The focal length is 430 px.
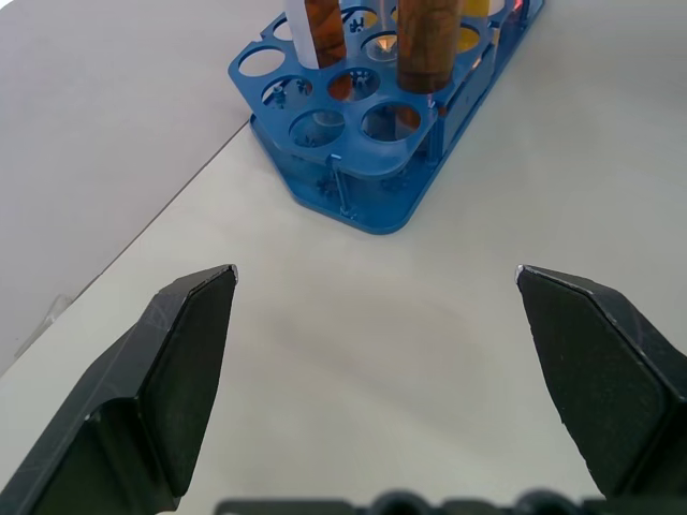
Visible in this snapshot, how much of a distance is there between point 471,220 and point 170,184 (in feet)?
0.677

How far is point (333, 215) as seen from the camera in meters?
0.241

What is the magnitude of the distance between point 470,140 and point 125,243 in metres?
0.231

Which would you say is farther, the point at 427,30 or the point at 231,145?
the point at 231,145

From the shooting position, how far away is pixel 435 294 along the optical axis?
20.9cm

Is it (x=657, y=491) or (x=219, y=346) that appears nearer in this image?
(x=657, y=491)

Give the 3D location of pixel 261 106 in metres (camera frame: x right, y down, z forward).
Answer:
(-0.045, -0.084, 0.234)

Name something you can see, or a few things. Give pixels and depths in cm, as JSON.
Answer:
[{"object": "rack", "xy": [365, 204], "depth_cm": 23.6}]

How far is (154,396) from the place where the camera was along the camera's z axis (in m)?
0.062

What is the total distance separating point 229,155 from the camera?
29.2 centimetres

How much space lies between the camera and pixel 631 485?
66 millimetres

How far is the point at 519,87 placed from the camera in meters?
0.277

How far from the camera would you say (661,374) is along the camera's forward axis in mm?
61

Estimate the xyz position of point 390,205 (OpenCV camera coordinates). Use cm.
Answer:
(2.6, -2.9, 23.4)

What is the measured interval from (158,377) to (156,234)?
230 mm

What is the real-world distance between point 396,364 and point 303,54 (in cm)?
17.6

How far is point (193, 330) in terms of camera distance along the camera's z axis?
75 mm

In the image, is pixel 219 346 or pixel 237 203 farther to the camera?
pixel 237 203
